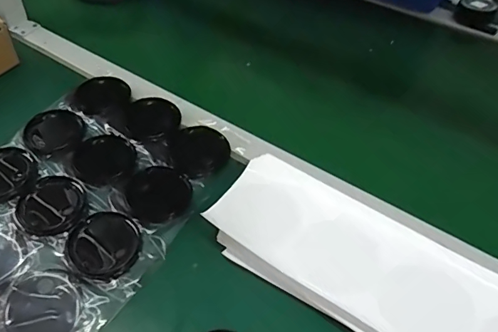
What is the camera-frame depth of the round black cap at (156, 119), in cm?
58.9
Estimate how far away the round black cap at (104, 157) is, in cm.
54.4
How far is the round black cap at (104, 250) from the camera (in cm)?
46.6
